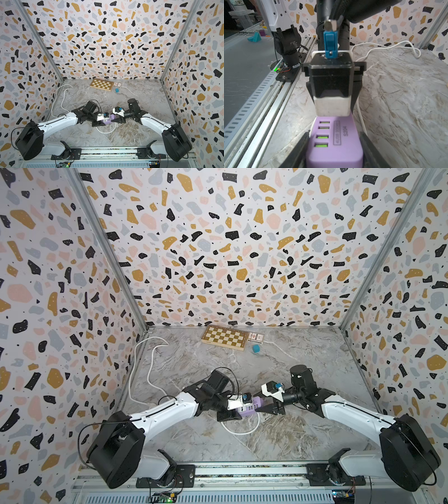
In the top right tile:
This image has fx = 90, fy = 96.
<question>Straight-line distance, the surface at (278, 148) to the surface at (392, 130)? [centimetres]</question>
<answer>29.1</answer>
<question>The surface at (247, 93) is it farther from camera than the surface at (278, 148)?</question>
<answer>Yes</answer>
<question>please estimate depth for the surface at (400, 61)
[centimetres]</question>
<answer>48.7</answer>
<question>From where this photo was taken, how far away is the surface at (392, 130)? [centimetres]</question>
<answer>25.6</answer>
